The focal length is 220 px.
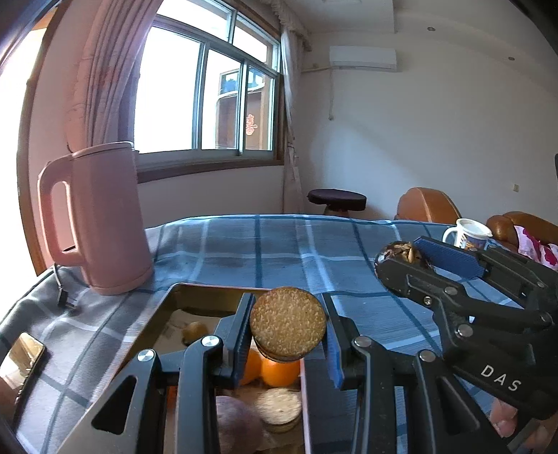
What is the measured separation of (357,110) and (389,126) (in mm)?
424

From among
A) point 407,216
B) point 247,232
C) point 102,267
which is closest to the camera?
point 102,267

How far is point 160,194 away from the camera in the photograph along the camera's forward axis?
3.644 feet

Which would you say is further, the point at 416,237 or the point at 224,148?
the point at 224,148

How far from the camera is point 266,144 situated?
7.637ft

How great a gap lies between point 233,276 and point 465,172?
2.776 metres

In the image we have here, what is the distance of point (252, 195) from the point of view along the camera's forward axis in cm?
202.8

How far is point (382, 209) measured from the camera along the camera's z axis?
243.2 centimetres

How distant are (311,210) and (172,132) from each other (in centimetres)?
185.8

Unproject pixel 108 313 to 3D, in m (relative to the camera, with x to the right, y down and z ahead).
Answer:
(-0.236, 0.113, 0.218)

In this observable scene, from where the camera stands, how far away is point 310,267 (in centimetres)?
36.6

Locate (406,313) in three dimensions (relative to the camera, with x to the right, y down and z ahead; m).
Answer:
(0.179, 0.119, 0.254)

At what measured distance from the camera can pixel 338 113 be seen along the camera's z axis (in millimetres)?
2328

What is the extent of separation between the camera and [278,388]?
0.135m

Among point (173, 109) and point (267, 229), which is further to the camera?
point (173, 109)

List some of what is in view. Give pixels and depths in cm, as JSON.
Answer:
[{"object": "open metal tin", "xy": [196, 294], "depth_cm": 23.9}, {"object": "small brownish fruit", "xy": [194, 330], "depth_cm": 19.8}, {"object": "purplish fruit", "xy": [238, 429], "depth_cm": 9.0}]

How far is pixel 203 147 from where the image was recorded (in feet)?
4.887

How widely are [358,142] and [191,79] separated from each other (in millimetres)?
1907
